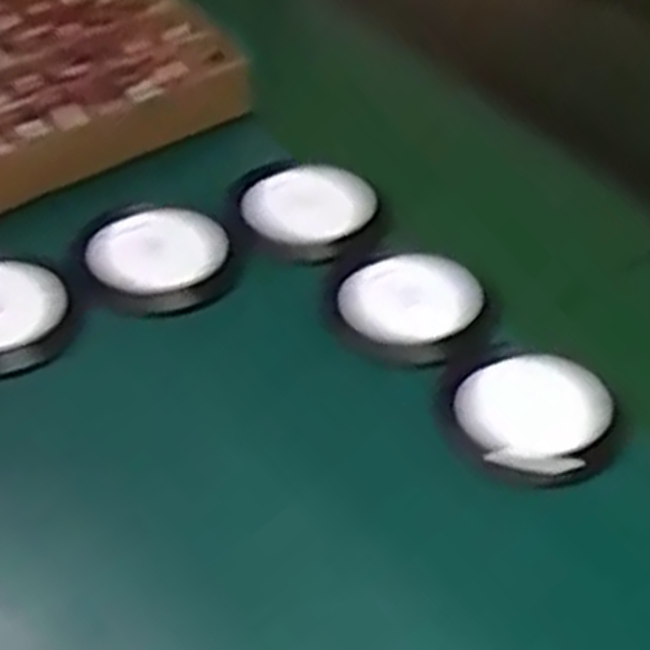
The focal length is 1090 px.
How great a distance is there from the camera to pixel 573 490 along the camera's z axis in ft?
1.93

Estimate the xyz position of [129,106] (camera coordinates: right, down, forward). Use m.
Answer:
(-0.124, -0.135, 0.723)

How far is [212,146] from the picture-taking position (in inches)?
30.19

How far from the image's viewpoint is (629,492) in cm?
59.1

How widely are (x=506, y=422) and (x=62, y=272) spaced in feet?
0.90

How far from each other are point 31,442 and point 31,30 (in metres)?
0.34

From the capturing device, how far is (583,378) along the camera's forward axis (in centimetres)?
59.3

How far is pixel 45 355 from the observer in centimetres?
61.1

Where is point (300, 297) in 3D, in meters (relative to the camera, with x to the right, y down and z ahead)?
(-0.014, -0.014, 0.648)

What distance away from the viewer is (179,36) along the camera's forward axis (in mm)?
793

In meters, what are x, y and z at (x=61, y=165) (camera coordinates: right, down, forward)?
(-0.165, -0.097, 0.709)

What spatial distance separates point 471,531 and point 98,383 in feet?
0.71

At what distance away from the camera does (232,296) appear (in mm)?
650

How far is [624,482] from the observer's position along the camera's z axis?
58.9 cm

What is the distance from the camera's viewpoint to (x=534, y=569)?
588 mm

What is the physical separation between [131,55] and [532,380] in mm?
363

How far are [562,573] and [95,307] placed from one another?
309 millimetres
